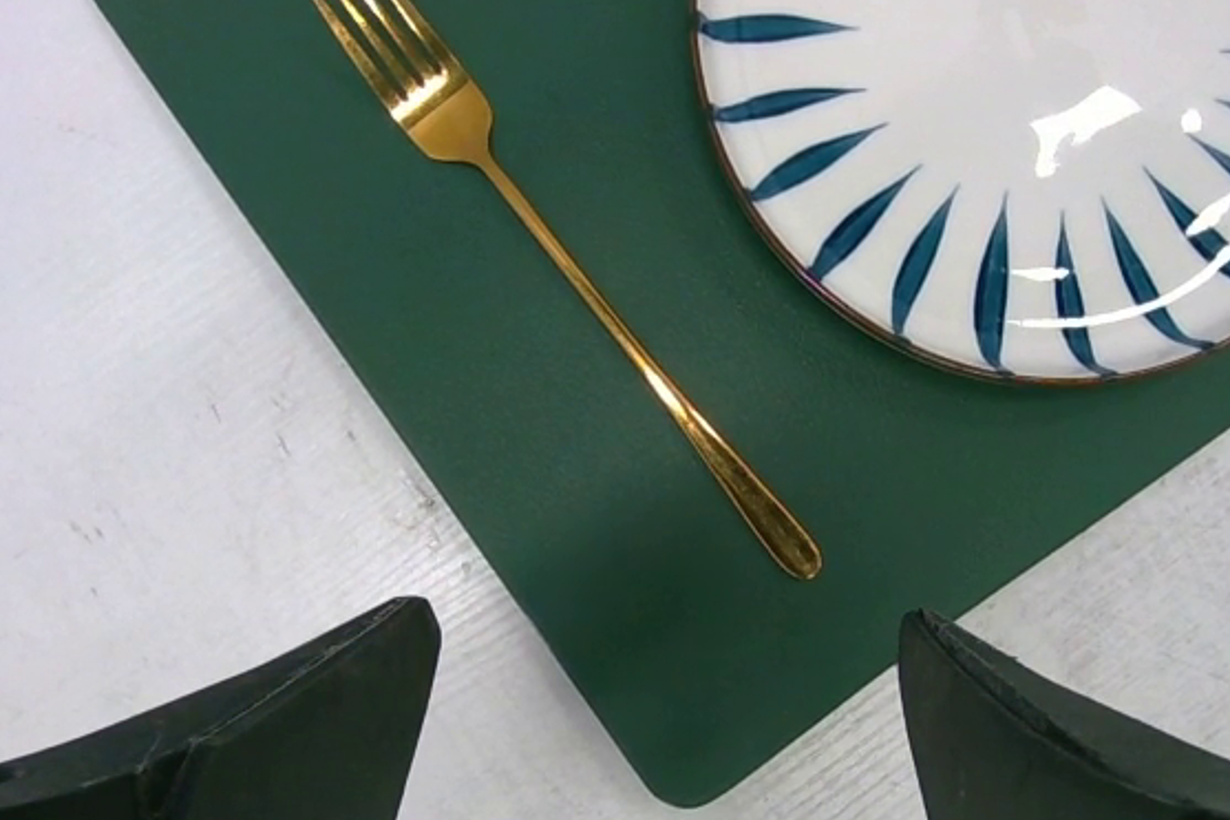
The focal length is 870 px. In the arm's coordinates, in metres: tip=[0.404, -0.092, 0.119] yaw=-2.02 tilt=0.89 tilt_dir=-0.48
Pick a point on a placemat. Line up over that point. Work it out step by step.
Placemat: at (919, 476)
Going straight down, the gripper lands at: (669, 589)
Error right in the image: about 0.073 m
Error up in the image: about 0.033 m
Image right, in the arm's axes = (cos(yaw), sin(yaw)) = (cos(-2.02), sin(-2.02)) = (-0.434, -0.901)
Image up, in the arm's axes = (-sin(yaw), cos(yaw)) = (0.901, -0.434)
Move = error right * image right + error up * image up = 0.073 * (-0.434, -0.901) + 0.033 * (0.901, -0.434) = (-0.002, -0.080) m
Target = tip + move = (0.404, -0.092) + (-0.002, -0.080) = (0.402, -0.172) m
Length of the move = sqrt((-0.002)^2 + (-0.080)^2) = 0.080 m
Lined up before the move (within 0.02 m)? 0.080 >= 0.02, so no
